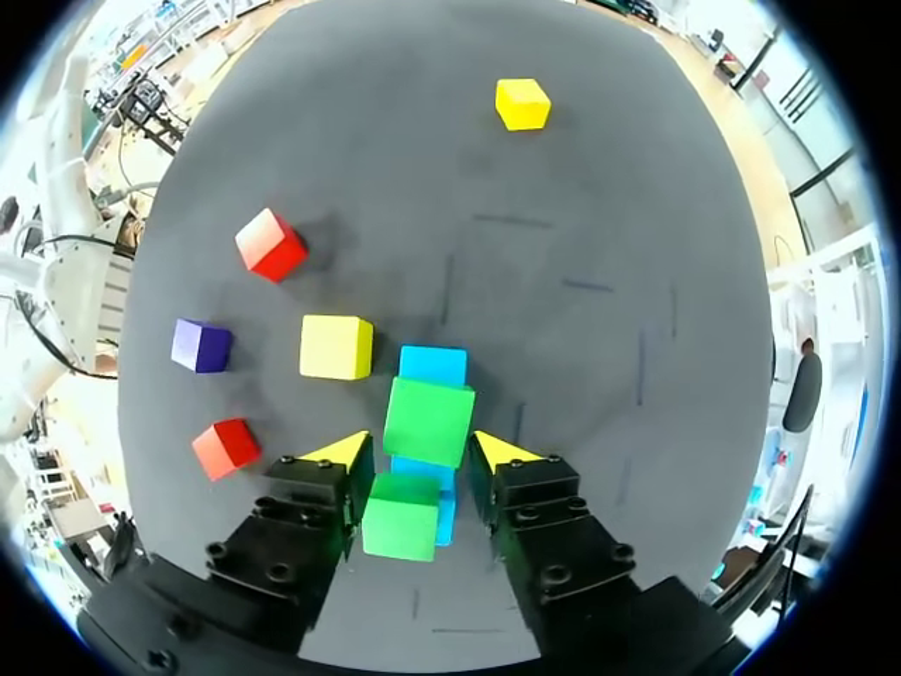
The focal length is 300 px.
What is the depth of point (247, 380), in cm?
16.8
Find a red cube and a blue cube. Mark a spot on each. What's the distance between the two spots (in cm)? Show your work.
Red cube: at (227, 447), depth ≈ 13.6 cm
Blue cube: at (432, 365), depth ≈ 13.2 cm
Offset across the image ≈ 13.3 cm
Depth offset = 13.6 - 13.2 = 0.4 cm
Total distance = √(offset across the image² + depth offset²) = √(13.3² + 0.4²) = 13.3 cm
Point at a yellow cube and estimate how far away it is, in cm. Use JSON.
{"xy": [335, 344], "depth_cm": 13.7}
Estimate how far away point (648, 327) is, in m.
0.16
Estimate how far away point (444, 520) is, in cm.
12.3
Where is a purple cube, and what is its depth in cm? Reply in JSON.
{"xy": [202, 345], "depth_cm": 14.4}
